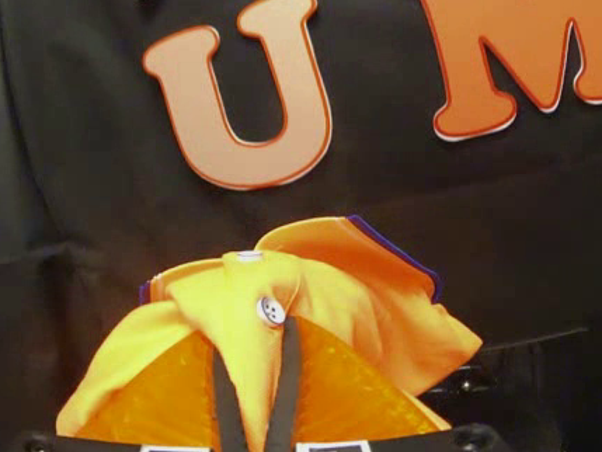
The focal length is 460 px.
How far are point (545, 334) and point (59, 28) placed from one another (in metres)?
1.13

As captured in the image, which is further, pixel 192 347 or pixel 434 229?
pixel 434 229

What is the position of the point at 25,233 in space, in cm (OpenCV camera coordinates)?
(-49.4, 3.8, 73.4)

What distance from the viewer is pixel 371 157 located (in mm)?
687

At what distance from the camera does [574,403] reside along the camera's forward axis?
2.404ft

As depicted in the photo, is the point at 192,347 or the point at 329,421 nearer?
the point at 329,421

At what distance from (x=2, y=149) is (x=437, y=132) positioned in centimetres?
75.8

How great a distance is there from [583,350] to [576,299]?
0.13m

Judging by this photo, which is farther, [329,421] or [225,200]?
[225,200]

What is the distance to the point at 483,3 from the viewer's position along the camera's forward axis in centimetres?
54.4

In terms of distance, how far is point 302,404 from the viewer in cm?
10.2

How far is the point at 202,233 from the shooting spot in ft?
2.77

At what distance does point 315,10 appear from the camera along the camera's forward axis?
0.62m

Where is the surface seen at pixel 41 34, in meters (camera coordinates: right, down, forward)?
(-0.528, -0.425, 0.745)

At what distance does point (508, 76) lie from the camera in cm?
57.6

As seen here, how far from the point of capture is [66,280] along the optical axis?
2.588 ft

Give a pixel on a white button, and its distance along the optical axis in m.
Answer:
(270, 312), 0.140 m

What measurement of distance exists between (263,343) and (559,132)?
626mm
